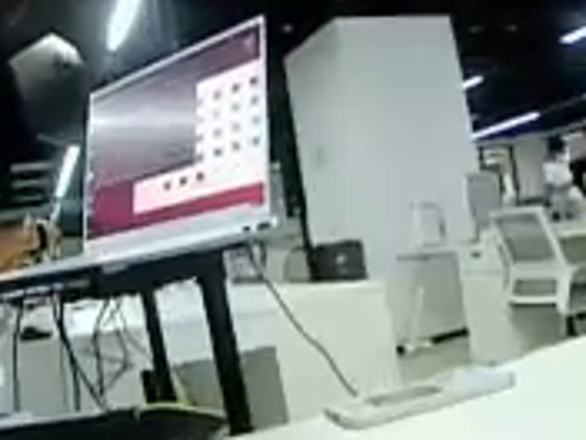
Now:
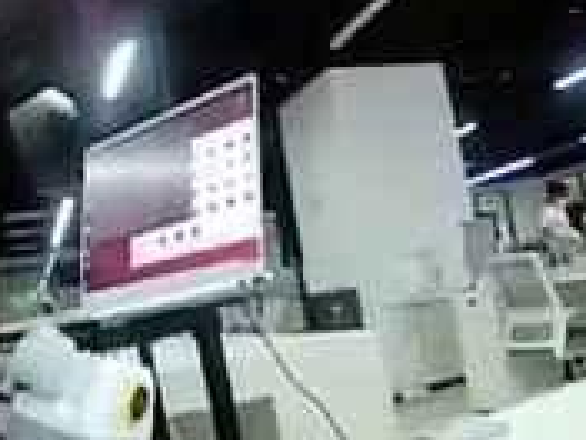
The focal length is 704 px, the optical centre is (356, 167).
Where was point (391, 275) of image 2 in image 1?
[395, 226]
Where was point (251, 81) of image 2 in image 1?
[258, 24]
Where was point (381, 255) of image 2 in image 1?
[385, 206]
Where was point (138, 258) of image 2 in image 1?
[141, 203]
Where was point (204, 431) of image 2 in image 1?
[207, 380]
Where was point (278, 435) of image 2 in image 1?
[281, 384]
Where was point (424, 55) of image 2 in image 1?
[431, 6]
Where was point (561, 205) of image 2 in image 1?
[563, 160]
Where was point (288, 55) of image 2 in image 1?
[293, 6]
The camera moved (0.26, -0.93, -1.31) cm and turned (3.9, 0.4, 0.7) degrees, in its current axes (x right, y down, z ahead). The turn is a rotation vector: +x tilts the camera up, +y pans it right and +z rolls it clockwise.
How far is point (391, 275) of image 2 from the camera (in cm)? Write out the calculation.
In image 1: (395, 226)
Lens distortion: small
Corrected for the turn = (395, 226) rotated by (-3.9, -0.4, -0.7) degrees = (391, 274)
Shift in y = 274 − 275 = -1 px, too small to triangulate
Depth ≈ 475.6 cm
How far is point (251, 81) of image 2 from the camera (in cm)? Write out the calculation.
In image 1: (258, 24)
Lens distortion: small
Corrected for the turn = (258, 24) rotated by (-3.9, -0.4, -0.7) degrees = (253, 74)
Shift in y = 74 − 81 = -7 px, too small to triangulate
Depth ≈ 84.8 cm
